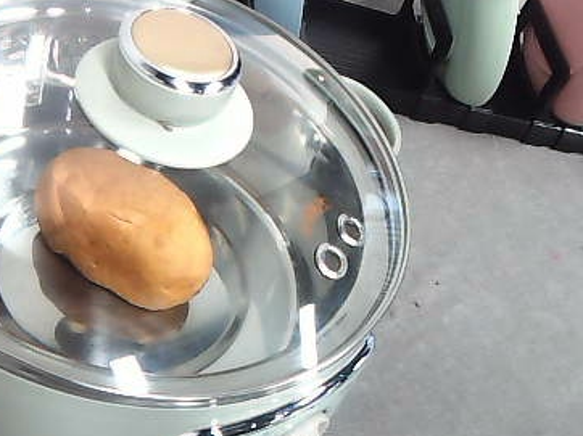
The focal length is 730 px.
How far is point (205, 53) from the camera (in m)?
0.281
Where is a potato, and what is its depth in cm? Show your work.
Location: (131, 232)
Opposite edges: (41, 180), (210, 273)
Apparent span = √((210 − 41)² + (273 − 180)²) = 193 px
True span ≈ 8.9 cm
Depth = focal length × true span ÷ apparent span = 730 × 8.9 ÷ 193 = 33.7 cm
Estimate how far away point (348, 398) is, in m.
0.460
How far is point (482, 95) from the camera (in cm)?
62.9
